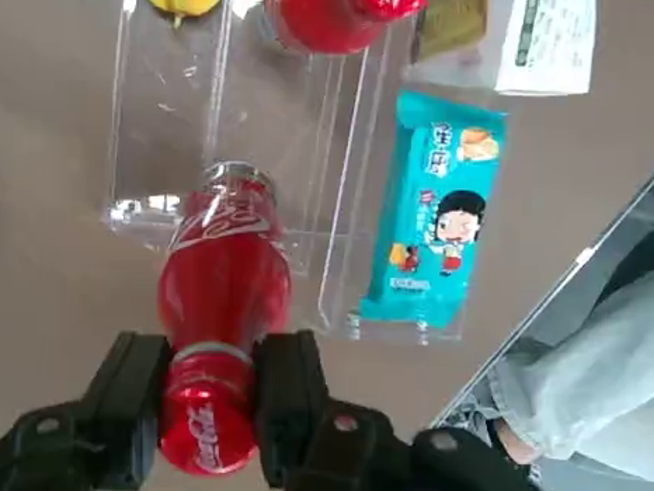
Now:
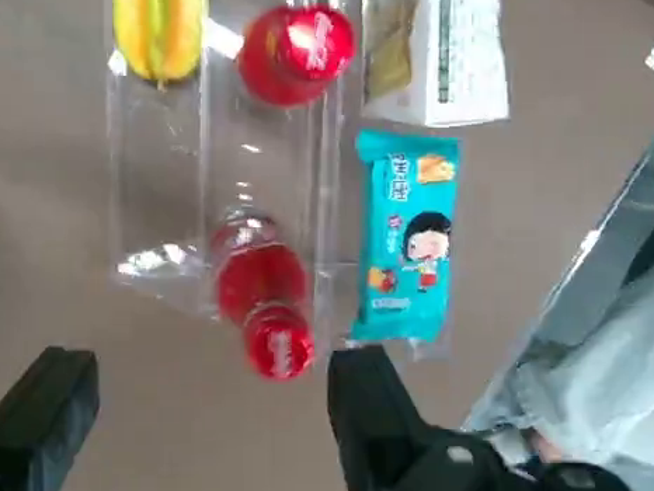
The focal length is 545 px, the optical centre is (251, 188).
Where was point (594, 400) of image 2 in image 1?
[567, 398]
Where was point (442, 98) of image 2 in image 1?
[520, 61]
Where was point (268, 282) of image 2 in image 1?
moved
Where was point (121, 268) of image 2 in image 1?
[112, 213]
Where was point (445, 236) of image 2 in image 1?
[476, 219]
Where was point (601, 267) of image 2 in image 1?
[587, 269]
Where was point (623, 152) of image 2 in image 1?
[649, 155]
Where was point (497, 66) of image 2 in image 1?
[588, 31]
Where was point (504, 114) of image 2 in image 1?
[583, 89]
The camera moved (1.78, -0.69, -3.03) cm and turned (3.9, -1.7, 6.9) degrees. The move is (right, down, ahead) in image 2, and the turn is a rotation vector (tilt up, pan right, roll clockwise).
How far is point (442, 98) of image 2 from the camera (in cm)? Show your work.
Same point in image 1: (520, 61)
Lens distortion: small
Without the rotation = (520, 61) rotated by (-3.9, 1.7, -6.9) degrees = (521, 66)
Shift in x = 521 − 442 = 79 px
Pixels from centre = 521 − 251 = 270 px
Depth = (focal length × move right − pixels from centre × move ahead) ÷ shift = (545 × 1.78 − 270 × (-3.03)) ÷ 79 = (970.1 − (-818.1)) ÷ 79 = 1788.2 ÷ 79 = 22.6 cm
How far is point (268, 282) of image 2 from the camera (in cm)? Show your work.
Same point in image 1: it moved, so can't triangulate
Depth by eye ≈ 26.3 cm
